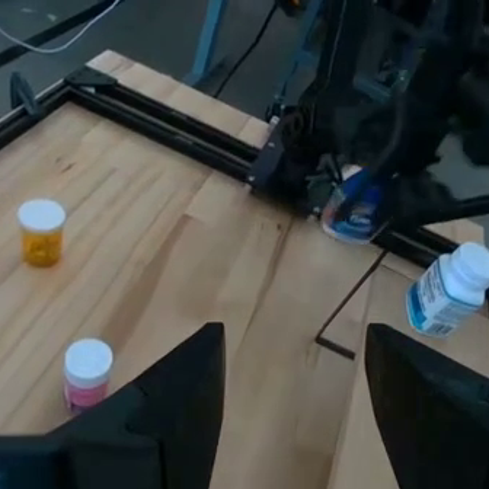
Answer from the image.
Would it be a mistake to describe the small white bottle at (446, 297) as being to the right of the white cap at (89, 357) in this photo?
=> no
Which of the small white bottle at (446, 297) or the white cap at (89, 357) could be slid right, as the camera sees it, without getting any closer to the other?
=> the small white bottle
